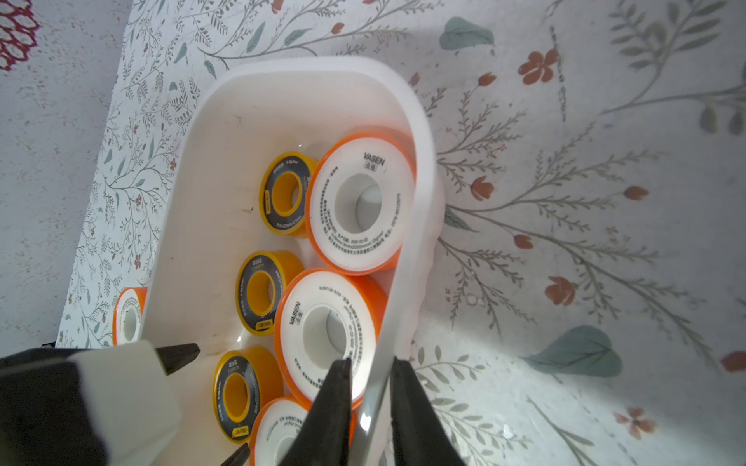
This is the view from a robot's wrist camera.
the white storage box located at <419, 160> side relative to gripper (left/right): right
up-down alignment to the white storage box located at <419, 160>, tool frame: up by 68 mm
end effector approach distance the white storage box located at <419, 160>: 25 mm
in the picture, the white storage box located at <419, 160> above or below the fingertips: above
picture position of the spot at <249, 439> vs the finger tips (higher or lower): lower
